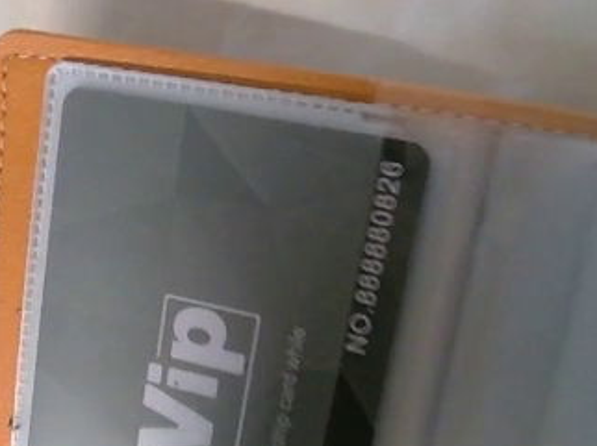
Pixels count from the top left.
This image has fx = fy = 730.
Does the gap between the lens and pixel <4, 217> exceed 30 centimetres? No.
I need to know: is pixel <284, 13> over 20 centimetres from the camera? No.
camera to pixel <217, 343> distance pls 10.8 centimetres.
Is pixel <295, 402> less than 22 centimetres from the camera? Yes.
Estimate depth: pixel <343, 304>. 10.1 centimetres.
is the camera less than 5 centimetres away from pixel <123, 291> No.
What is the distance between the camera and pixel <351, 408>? 10.2 centimetres.
